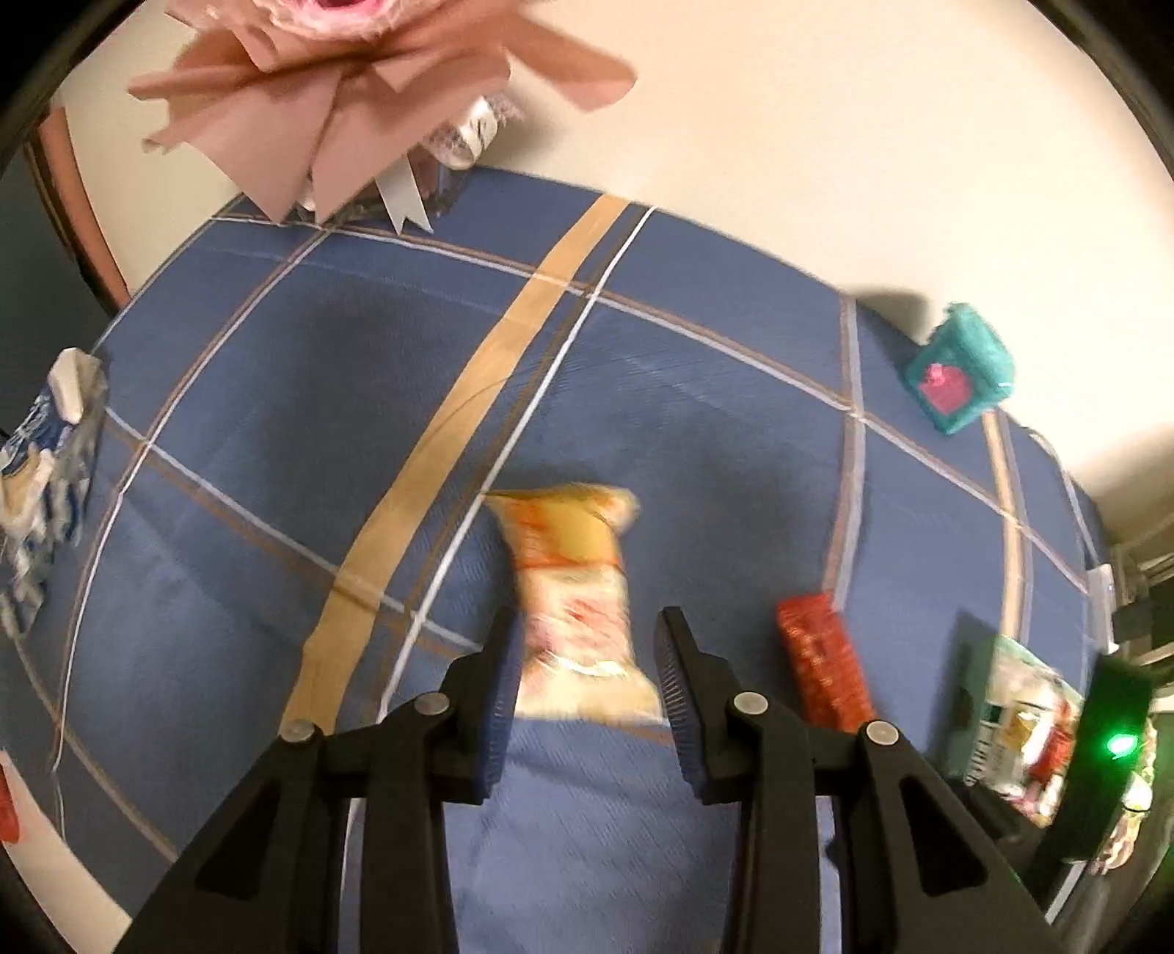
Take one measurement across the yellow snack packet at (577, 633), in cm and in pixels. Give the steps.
Real size ≈ 9.9 cm
Endpoints: (560, 485), (588, 721)
Size in the image = sqrt((588 - 560)^2 + (721 - 485)^2) = 238 px
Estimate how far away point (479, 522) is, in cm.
21.1
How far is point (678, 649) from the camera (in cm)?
9.5
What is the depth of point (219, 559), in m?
0.179
